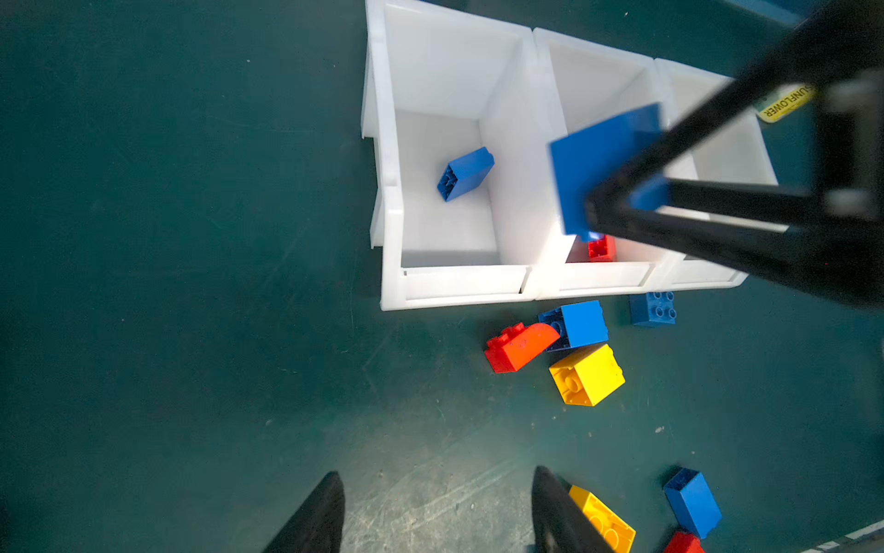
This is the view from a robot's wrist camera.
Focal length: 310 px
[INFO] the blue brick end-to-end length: 0.049 meters
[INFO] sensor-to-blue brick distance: 0.235 meters
